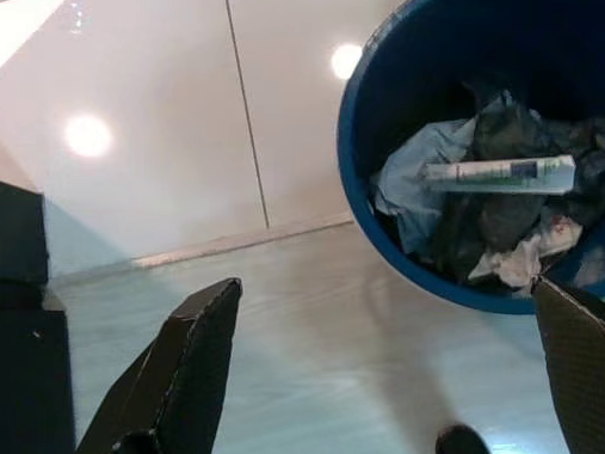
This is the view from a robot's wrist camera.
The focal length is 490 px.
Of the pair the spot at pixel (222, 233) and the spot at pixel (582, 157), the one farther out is the spot at pixel (222, 233).
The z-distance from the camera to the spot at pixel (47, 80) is 32.3 inches.
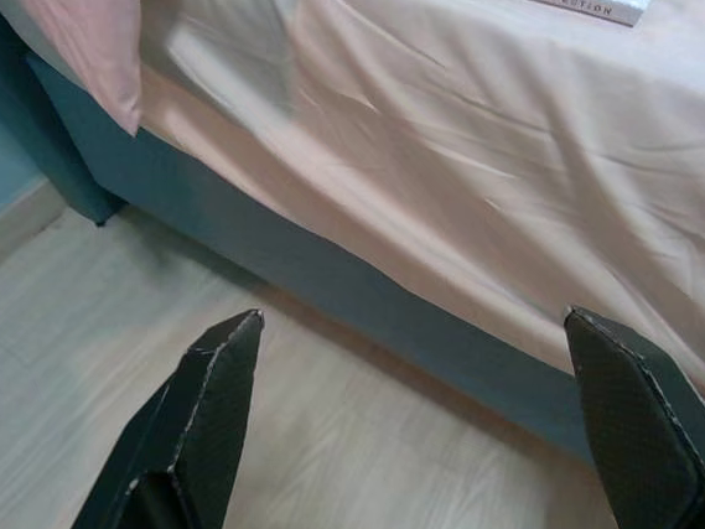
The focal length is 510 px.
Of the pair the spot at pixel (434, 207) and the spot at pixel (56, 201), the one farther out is the spot at pixel (56, 201).
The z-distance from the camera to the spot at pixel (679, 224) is 9.2 inches.
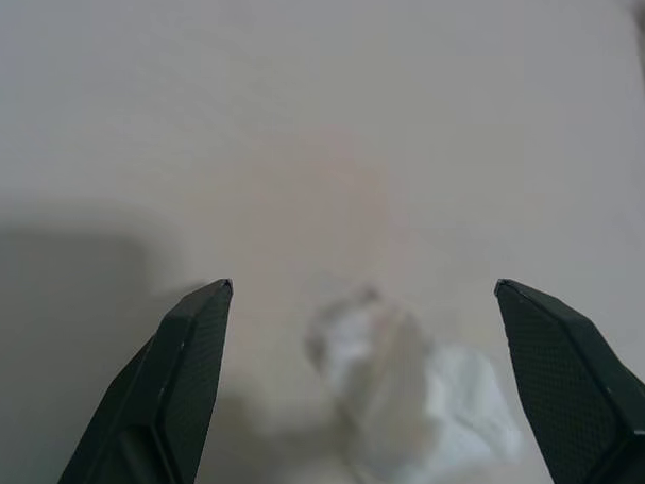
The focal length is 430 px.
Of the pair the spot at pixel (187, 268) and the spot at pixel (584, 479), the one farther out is the spot at pixel (187, 268).
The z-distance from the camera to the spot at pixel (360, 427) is 5.3 inches.
